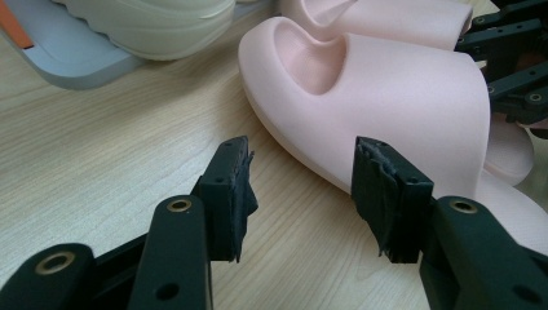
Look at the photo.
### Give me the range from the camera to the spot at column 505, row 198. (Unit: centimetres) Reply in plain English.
Measured from the camera, the spot at column 505, row 198 is 20.4 cm away.

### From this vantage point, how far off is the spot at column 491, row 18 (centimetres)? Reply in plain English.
From the lens, the spot at column 491, row 18 is about 20.6 cm away.

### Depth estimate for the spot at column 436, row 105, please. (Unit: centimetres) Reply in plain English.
The depth of the spot at column 436, row 105 is 15.6 cm.

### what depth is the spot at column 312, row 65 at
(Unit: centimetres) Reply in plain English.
Along the camera's viewing axis, the spot at column 312, row 65 is 19.7 cm out.

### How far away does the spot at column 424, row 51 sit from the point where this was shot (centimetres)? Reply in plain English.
The estimated depth of the spot at column 424, row 51 from the camera is 17.8 cm.

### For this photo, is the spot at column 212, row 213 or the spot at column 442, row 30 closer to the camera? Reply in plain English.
Of the spot at column 212, row 213 and the spot at column 442, row 30, the one in front from the camera's view is the spot at column 212, row 213.

